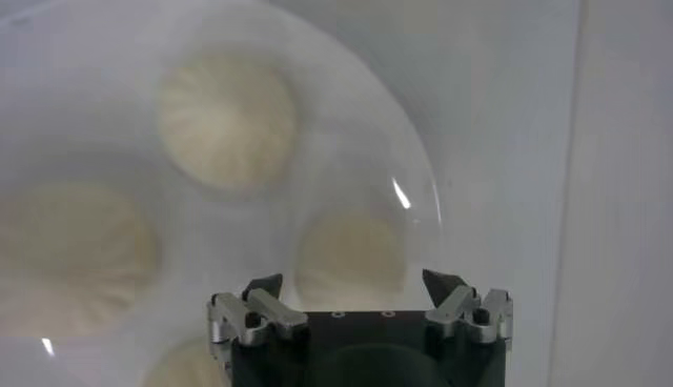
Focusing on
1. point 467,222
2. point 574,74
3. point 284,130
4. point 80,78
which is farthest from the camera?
point 574,74

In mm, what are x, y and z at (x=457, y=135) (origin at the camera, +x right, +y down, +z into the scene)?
(102, -55, 296)

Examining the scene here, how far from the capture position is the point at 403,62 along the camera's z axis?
0.27 m

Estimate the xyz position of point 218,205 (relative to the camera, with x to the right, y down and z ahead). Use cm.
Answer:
(-7.6, 0.4, 21.7)

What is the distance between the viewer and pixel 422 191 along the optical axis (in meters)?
0.25

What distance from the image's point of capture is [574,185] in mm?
347

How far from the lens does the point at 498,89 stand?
313 millimetres

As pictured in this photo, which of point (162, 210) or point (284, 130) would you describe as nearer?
point (162, 210)

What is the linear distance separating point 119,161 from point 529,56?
1.160 ft

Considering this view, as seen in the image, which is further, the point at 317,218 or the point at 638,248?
the point at 638,248

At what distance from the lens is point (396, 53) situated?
27.2 centimetres

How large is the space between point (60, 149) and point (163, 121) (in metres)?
0.05

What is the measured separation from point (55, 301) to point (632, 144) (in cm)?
50.3

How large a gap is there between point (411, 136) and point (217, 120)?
0.428 ft

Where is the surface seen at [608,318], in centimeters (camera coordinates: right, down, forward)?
(28.0, 12.3, 35.6)

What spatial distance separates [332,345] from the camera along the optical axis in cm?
14.2

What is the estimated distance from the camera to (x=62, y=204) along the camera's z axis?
0.18 metres

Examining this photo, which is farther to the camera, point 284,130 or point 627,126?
point 627,126

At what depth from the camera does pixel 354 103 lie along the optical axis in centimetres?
23.6

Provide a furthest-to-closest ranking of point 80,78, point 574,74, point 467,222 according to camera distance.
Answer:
1. point 574,74
2. point 467,222
3. point 80,78

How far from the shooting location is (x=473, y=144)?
302 millimetres

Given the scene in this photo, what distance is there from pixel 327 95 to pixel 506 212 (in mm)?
201

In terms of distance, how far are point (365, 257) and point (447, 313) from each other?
9.9 centimetres
